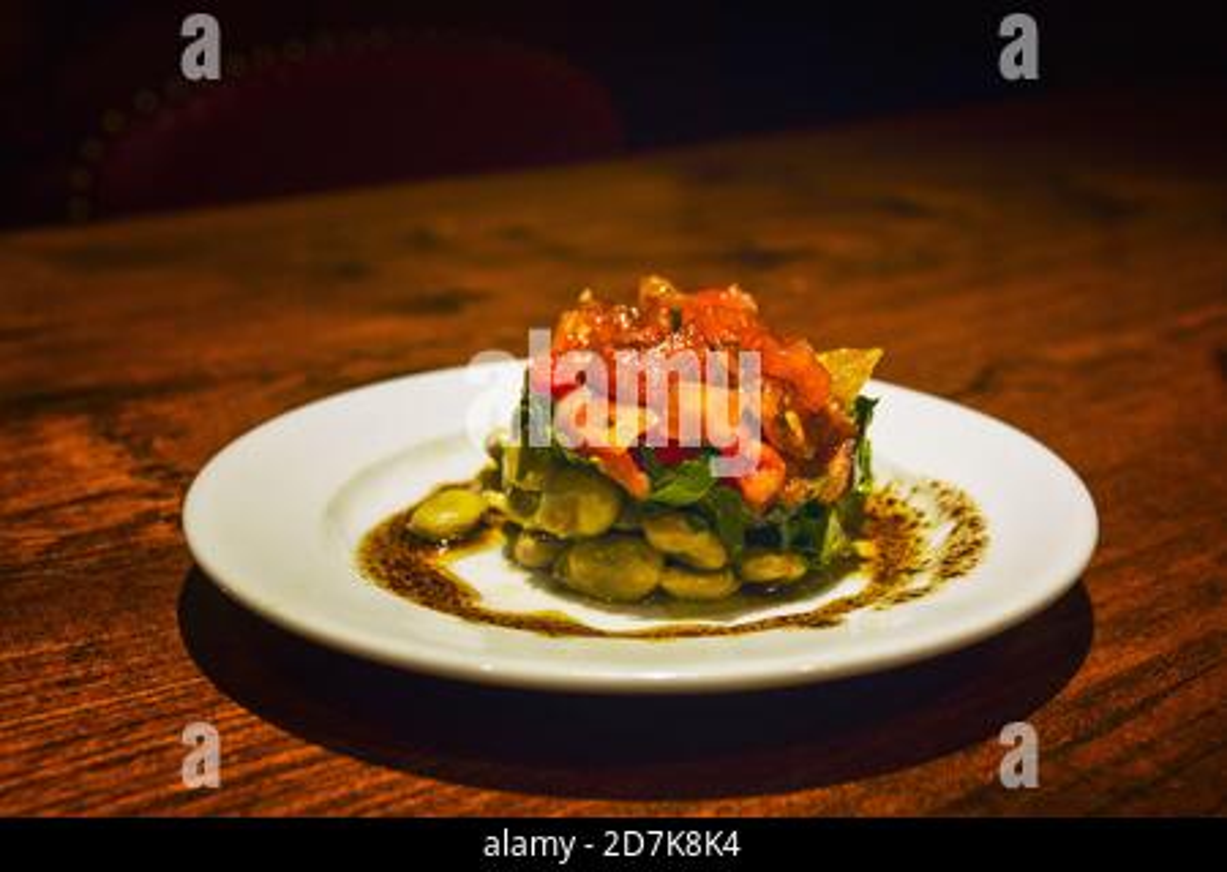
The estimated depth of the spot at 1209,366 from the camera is 88 cm.
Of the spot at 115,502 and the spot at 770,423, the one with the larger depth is the spot at 115,502.
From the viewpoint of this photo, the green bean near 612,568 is 64 cm away.
